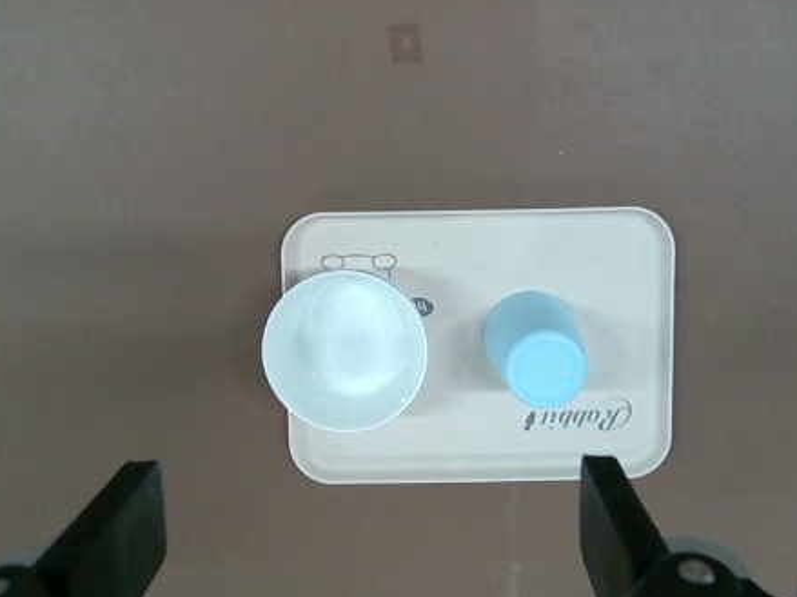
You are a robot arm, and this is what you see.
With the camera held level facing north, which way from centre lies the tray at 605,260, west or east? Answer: east
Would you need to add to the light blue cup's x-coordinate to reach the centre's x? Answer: no
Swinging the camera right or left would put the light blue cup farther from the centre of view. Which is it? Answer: left
